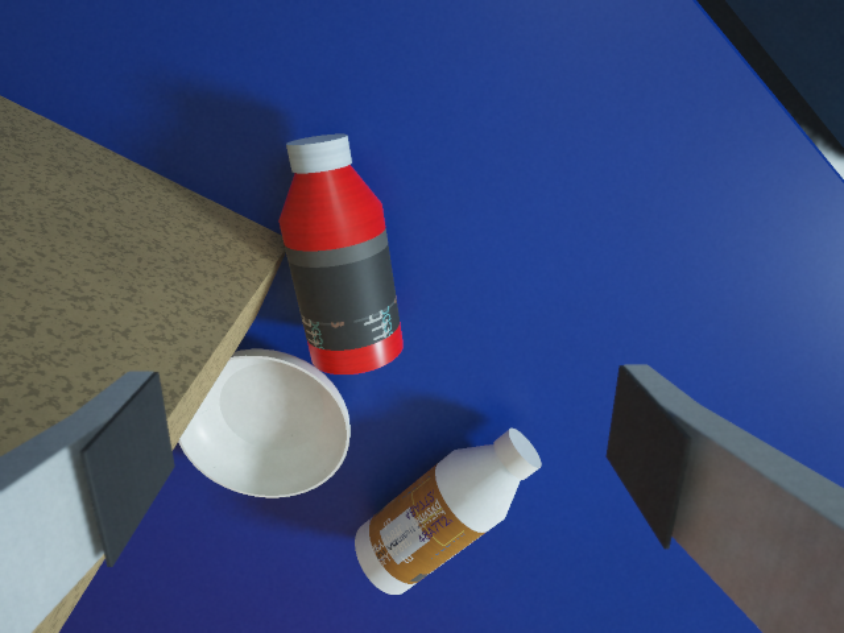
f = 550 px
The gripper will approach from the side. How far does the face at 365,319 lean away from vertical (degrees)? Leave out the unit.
63
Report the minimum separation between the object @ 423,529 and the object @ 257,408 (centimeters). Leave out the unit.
4.9
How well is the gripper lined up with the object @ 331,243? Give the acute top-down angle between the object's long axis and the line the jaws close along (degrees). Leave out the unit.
82
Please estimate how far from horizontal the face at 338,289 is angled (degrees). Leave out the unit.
3
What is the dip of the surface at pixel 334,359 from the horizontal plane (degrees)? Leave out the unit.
19
